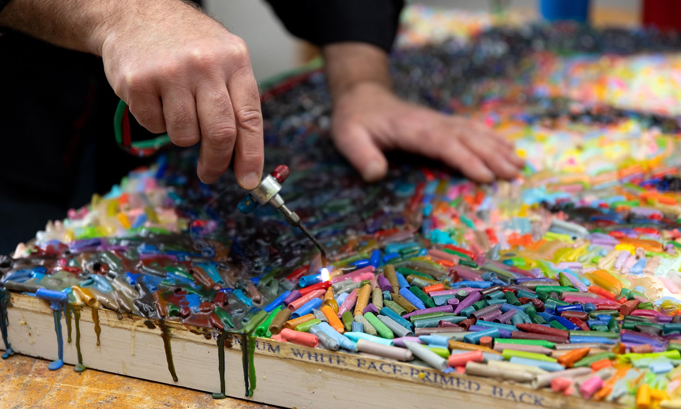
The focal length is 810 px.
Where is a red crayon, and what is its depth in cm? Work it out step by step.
Pixel: (542, 330)
Edge pixels: (515, 325), (569, 334)
Apparent size = sqrt((569 - 515)^2 + (334 - 325)^2) = 55 px
Actual size: about 4.0 cm
Depth = focal length * actual size / apparent size = 810 * 4.0 / 55 = 58.9 cm
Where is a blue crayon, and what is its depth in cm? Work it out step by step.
Pixel: (538, 364)
Edge pixels: (509, 359), (564, 368)
Apparent size = sqrt((564 - 509)^2 + (368 - 359)^2) = 56 px
Actual size: about 3.9 cm
Depth = focal length * actual size / apparent size = 810 * 3.9 / 56 = 56.4 cm
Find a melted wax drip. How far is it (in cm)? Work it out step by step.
Pixel: (221, 364)
Edge pixels: (220, 398), (222, 330)
Apparent size = sqrt((222 - 220)^2 + (398 - 330)^2) = 68 px
Actual size: about 5.2 cm
Depth = focal length * actual size / apparent size = 810 * 5.2 / 68 = 61.9 cm
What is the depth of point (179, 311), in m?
0.639
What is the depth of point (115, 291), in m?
0.663
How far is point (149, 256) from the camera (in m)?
0.712
